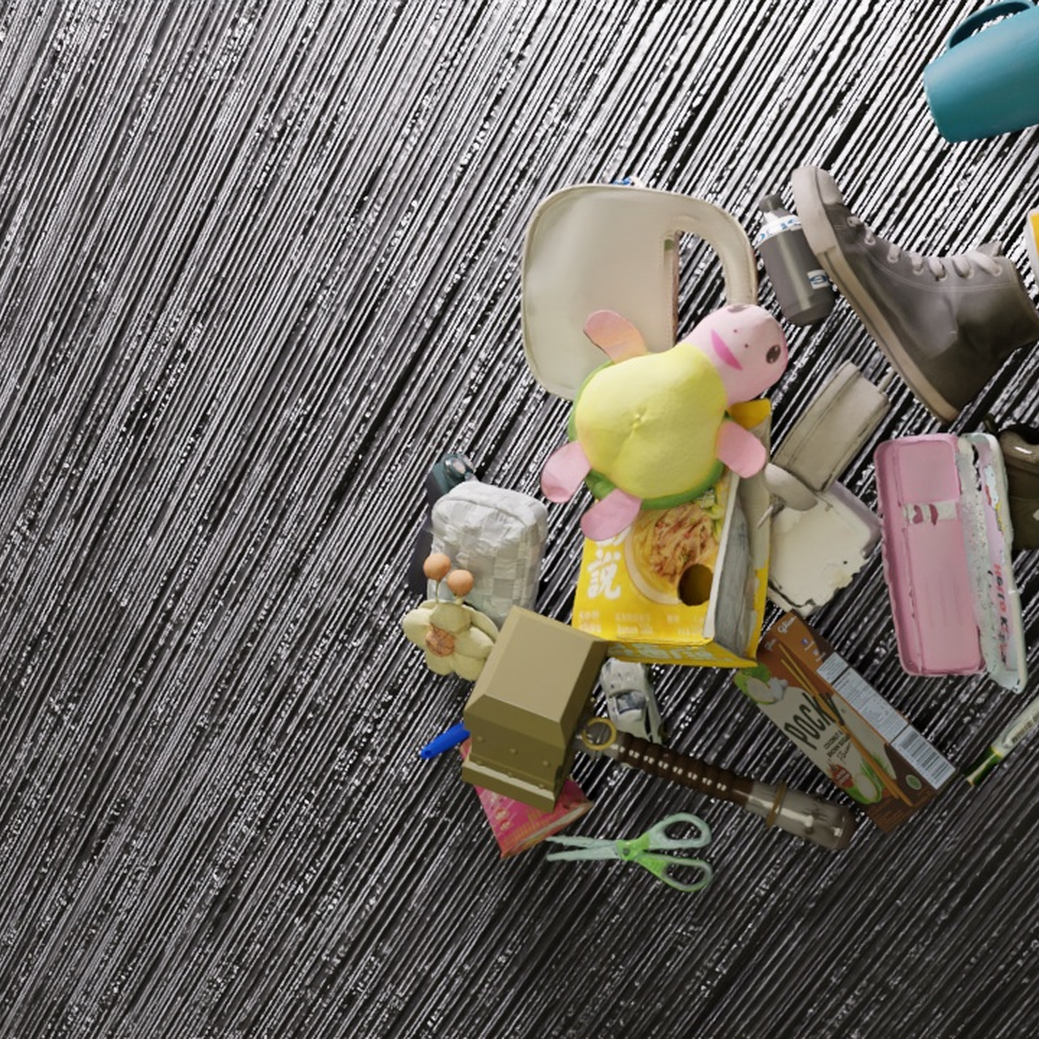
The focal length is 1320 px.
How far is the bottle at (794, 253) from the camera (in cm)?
110.1
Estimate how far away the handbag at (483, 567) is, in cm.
119.3
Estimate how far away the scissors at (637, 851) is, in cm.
123.2
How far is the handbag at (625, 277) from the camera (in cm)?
114.1
